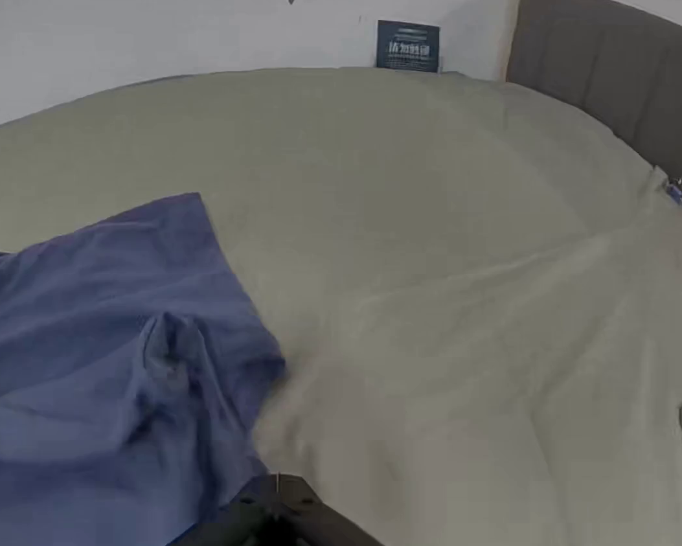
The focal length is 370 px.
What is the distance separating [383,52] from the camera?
0.923 meters

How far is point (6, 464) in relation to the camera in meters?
0.126

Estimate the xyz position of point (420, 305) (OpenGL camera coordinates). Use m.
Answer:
(0.054, -0.021, -0.245)

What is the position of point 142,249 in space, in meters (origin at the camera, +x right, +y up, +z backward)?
(-0.151, 0.021, -0.254)

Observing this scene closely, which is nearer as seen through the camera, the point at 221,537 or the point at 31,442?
the point at 221,537

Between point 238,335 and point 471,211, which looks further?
point 471,211

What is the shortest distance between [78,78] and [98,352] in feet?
3.067

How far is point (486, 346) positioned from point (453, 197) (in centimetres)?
16.4

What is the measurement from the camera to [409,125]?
46.4cm

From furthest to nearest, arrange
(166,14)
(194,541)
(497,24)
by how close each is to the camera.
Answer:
(497,24)
(166,14)
(194,541)

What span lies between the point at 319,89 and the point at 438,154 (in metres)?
0.297

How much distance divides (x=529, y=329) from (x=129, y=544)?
0.273 m

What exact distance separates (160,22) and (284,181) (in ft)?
2.452

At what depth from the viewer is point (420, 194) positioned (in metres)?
0.339

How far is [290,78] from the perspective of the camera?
65.6 centimetres

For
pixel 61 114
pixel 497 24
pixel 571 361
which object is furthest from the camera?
pixel 497 24

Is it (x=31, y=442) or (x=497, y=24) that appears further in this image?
(x=497, y=24)

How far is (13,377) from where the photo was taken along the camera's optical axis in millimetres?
166

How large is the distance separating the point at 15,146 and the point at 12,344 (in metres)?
0.612

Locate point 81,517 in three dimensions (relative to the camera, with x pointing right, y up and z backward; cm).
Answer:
(-12.6, -12.1, -12.3)

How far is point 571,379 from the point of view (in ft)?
0.693

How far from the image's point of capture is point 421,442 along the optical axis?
180mm

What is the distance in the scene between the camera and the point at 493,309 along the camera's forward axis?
9.69 inches
